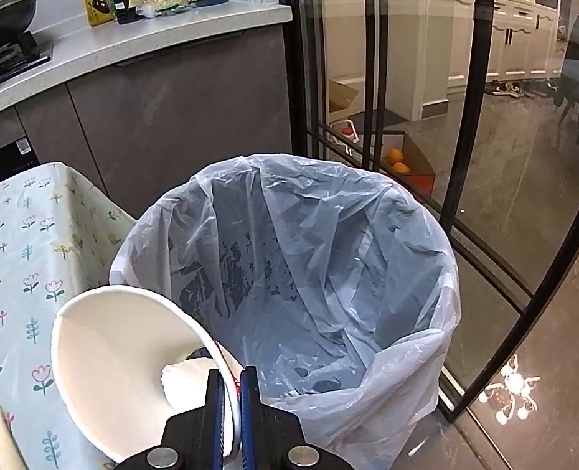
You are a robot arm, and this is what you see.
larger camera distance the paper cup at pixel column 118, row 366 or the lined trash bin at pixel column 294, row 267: lined trash bin
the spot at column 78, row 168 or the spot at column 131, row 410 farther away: spot at column 78, row 168
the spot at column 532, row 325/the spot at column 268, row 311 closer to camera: spot at column 268, row 311
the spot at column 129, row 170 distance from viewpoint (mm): 852
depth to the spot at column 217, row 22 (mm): 745
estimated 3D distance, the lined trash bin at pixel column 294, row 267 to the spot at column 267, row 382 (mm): 172
